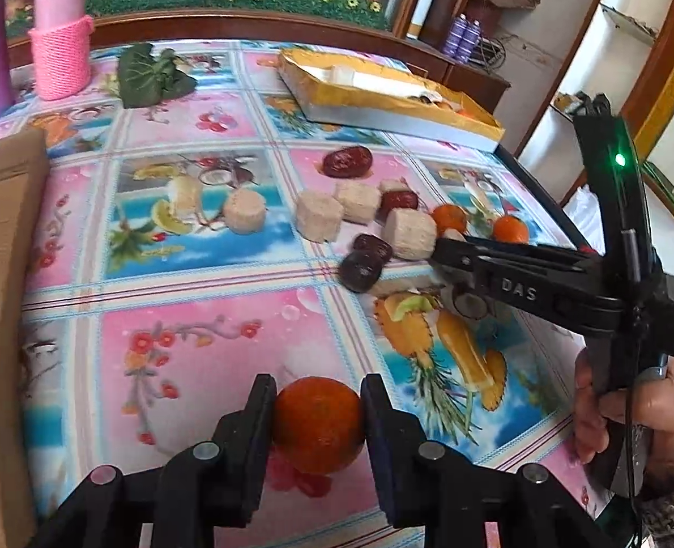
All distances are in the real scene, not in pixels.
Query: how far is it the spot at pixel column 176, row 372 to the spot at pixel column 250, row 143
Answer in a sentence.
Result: The segment joining the spot at pixel column 176, row 372 and the spot at pixel column 250, row 143 has a length of 216 millimeters.
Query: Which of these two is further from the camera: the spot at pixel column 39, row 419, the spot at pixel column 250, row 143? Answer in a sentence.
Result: Of the spot at pixel column 39, row 419 and the spot at pixel column 250, row 143, the one with the larger depth is the spot at pixel column 250, row 143.
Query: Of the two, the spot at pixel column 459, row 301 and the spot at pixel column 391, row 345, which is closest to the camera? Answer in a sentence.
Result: Checking the spot at pixel column 459, row 301 against the spot at pixel column 391, row 345, the one with less depth is the spot at pixel column 391, row 345.
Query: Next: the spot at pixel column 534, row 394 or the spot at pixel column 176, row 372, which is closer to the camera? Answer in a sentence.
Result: Checking the spot at pixel column 534, row 394 against the spot at pixel column 176, row 372, the one with less depth is the spot at pixel column 176, row 372.
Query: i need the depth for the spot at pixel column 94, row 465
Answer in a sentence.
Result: The spot at pixel column 94, row 465 appears at a camera distance of 105 millimeters.
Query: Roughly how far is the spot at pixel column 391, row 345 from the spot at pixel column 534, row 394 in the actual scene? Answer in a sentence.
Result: Between the spot at pixel column 391, row 345 and the spot at pixel column 534, row 394, the distance is 108 millimeters.
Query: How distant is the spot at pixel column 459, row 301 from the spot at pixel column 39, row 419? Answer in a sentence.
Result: The spot at pixel column 459, row 301 lies at a distance from the spot at pixel column 39, row 419 of about 260 millimeters.
